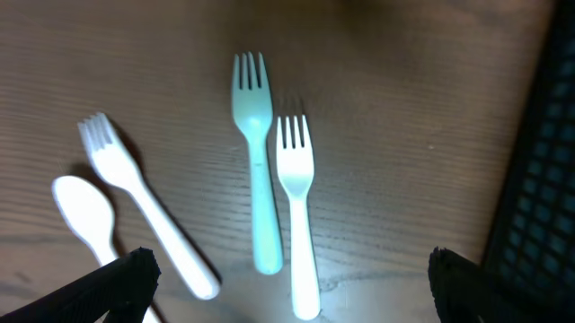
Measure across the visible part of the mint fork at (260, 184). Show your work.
True span ≈ 16.1 cm
Opposite edges: (246, 54), (270, 273)
Apparent span = √((270 − 246)² + (273 − 54)²) = 220 px
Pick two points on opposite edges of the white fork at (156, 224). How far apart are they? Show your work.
True span ≈ 16.0 cm
Opposite edges: (84, 120), (208, 299)
Apparent span = √((208 − 84)² + (299 − 120)²) = 218 px
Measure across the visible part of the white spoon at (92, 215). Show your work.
True span ≈ 3.6 cm
Opposite edges: (69, 227), (111, 206)
Apparent span = √((111 − 69)² + (227 − 206)²) = 47 px
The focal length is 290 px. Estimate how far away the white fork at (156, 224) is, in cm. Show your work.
Depth = focal length × true span ÷ apparent span = 290 × 16.0 ÷ 218 = 21.3 cm
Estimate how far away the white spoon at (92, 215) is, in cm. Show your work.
Depth = focal length × true span ÷ apparent span = 290 × 3.6 ÷ 47 = 22.2 cm
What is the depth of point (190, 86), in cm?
19.7
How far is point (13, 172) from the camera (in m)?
0.21
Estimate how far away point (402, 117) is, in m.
0.20
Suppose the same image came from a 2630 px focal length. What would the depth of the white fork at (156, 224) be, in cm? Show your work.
Depth = focal length × true span ÷ apparent span = 2630 × 16.0 ÷ 218 = 193.0 cm
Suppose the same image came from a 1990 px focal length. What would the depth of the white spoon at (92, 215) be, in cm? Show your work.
Depth = focal length × true span ÷ apparent span = 1990 × 3.6 ÷ 47 = 152.4 cm
